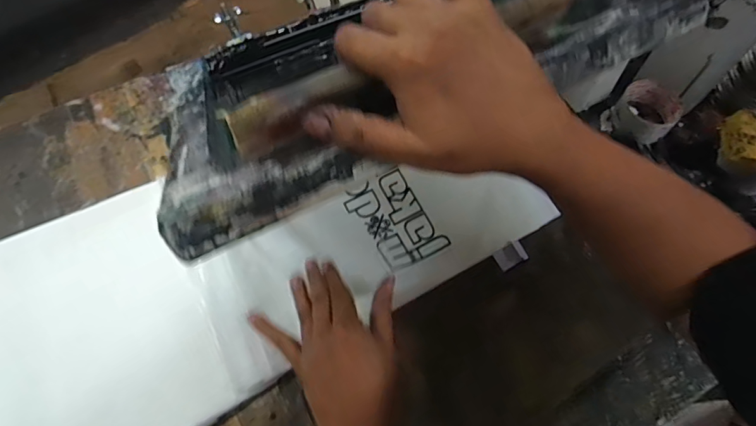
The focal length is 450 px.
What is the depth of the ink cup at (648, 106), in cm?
63.9
